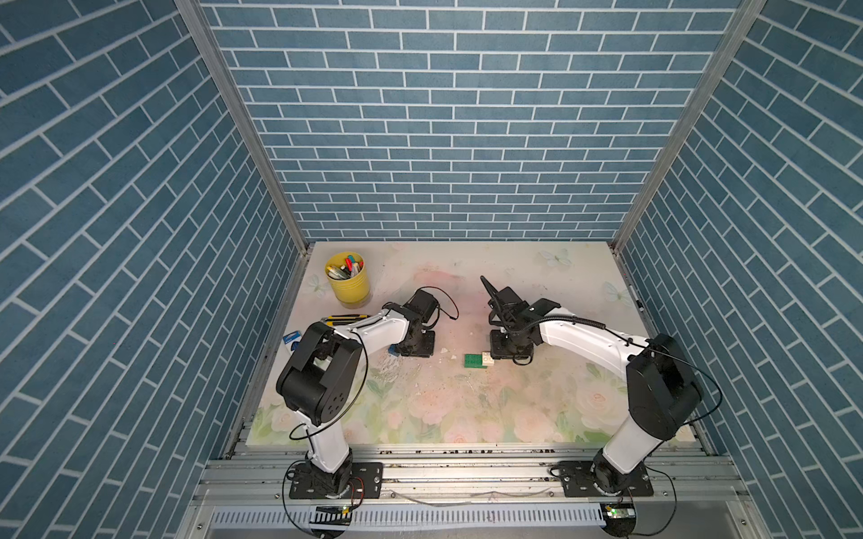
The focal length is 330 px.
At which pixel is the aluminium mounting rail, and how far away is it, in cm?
(429, 490), 74.5 cm
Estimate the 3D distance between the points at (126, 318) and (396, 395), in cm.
57.6
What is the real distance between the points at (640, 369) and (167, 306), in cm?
85.7
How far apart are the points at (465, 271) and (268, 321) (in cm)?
66.3
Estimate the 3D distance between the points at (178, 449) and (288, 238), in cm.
70.1
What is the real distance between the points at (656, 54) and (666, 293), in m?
0.644
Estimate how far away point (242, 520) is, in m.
0.709
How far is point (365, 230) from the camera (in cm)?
122.9
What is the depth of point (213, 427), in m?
0.794
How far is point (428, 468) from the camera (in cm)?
77.7
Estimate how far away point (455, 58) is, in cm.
79.1
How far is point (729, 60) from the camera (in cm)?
78.0
